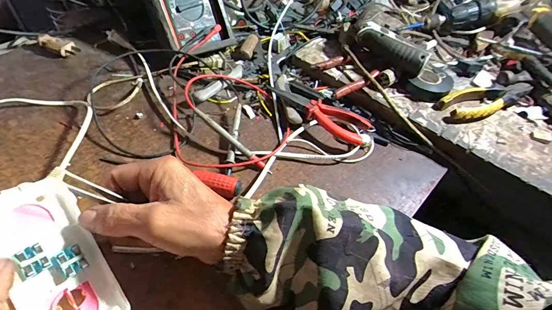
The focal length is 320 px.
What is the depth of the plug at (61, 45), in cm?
50.7
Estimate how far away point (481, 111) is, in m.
0.483
